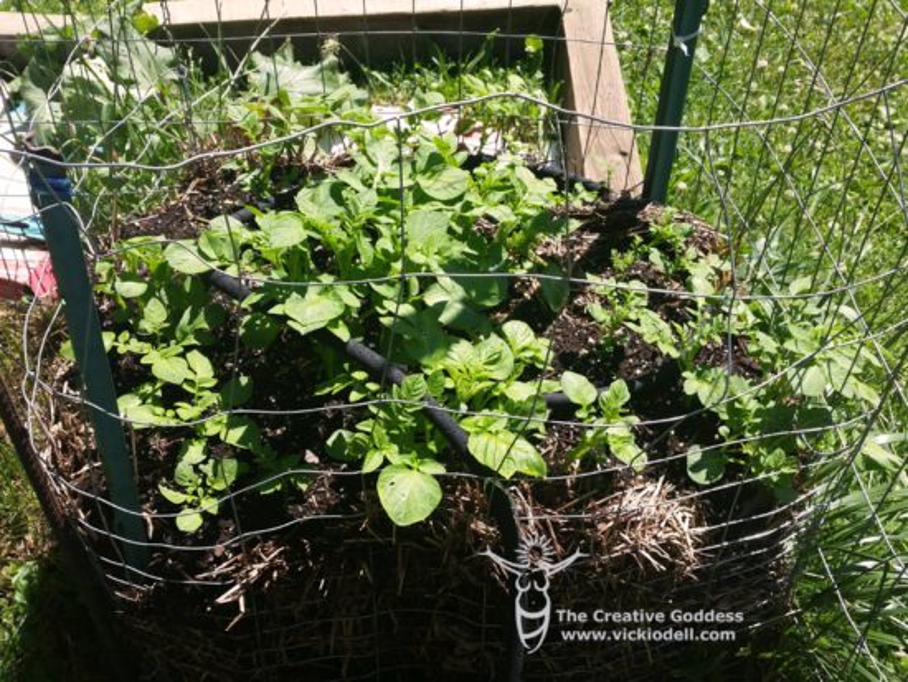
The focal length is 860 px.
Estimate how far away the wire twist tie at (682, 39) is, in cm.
202.2
